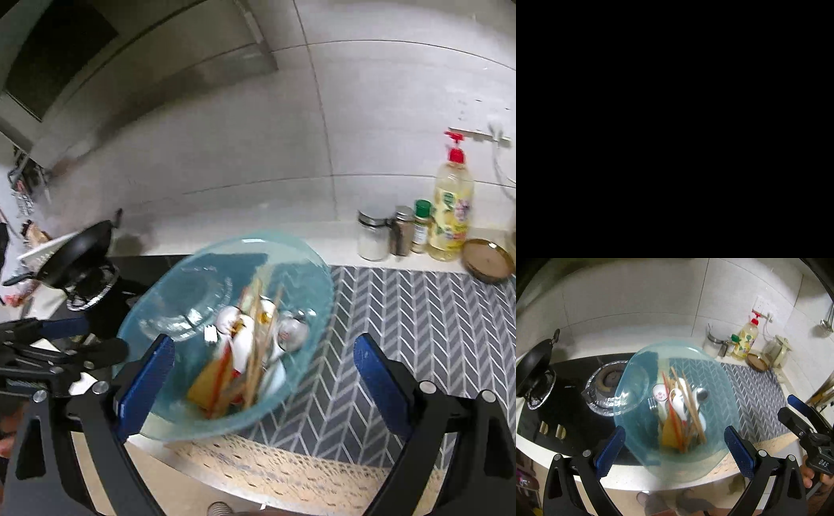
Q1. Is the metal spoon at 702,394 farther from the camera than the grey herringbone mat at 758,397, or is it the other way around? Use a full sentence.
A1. Of the metal spoon at 702,394 and the grey herringbone mat at 758,397, the one sitting further away is the grey herringbone mat.

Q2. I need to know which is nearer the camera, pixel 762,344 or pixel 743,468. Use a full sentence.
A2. Measured from the camera, the closer of pixel 762,344 and pixel 743,468 is pixel 743,468.

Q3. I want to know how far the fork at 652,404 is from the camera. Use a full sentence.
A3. The range from the camera to the fork at 652,404 is 33.5 cm.

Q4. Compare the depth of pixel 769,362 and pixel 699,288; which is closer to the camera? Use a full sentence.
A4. In the comparison between pixel 769,362 and pixel 699,288, the closer to the camera is pixel 699,288.

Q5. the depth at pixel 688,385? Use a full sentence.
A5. From the viewpoint of this photo, pixel 688,385 is 36.2 cm away.

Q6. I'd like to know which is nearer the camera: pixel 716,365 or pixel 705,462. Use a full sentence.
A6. Comparing pixel 716,365 and pixel 705,462, the smaller distance from the camera belongs to pixel 705,462.

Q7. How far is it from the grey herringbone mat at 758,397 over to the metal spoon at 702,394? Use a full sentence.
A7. From the grey herringbone mat at 758,397 to the metal spoon at 702,394 it is 28.8 cm.

